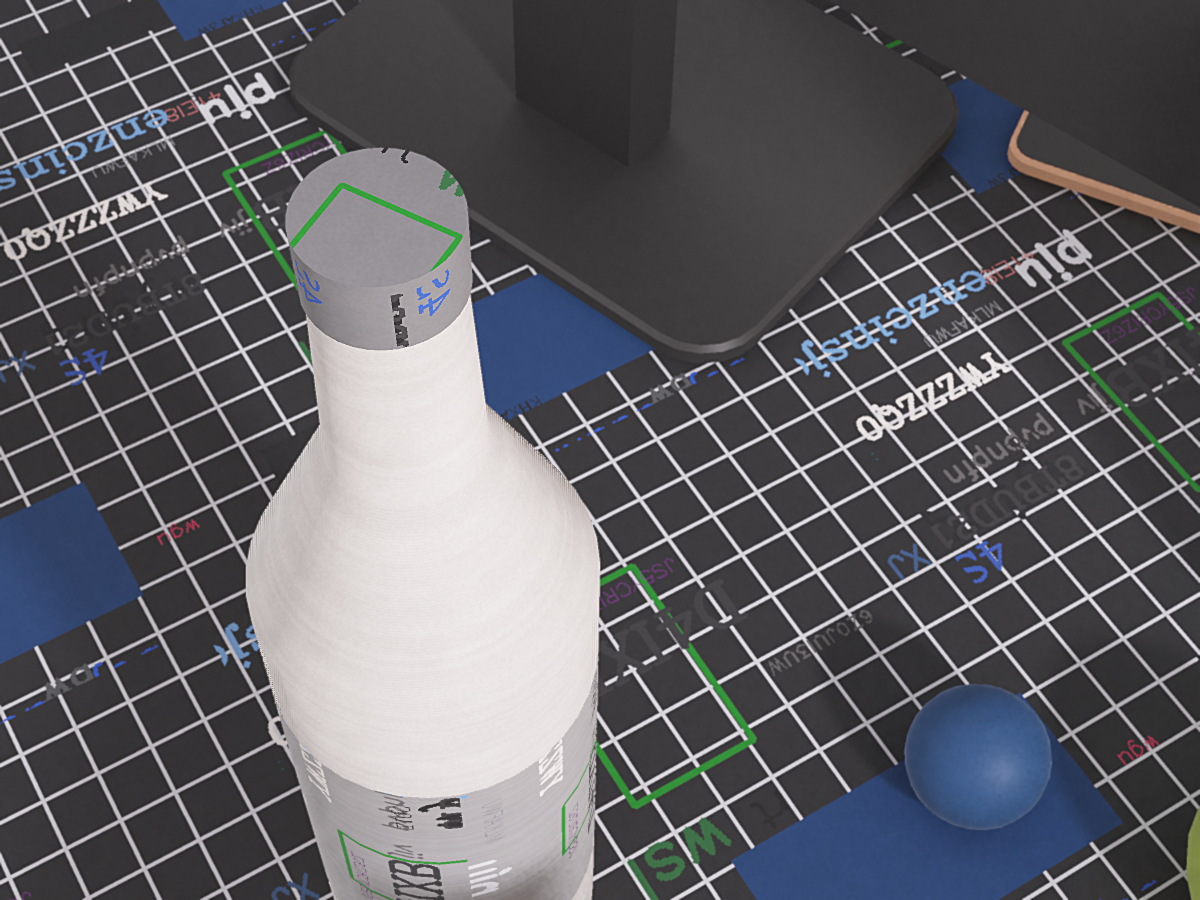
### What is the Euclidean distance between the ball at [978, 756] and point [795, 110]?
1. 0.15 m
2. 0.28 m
2

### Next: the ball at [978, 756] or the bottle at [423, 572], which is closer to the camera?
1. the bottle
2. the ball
1

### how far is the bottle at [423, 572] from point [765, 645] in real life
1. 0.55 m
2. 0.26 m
2

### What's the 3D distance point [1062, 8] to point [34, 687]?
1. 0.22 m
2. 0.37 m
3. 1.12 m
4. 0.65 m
2

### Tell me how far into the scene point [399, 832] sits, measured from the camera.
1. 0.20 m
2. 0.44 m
2

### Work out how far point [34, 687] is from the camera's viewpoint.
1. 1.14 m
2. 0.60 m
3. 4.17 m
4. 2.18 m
2

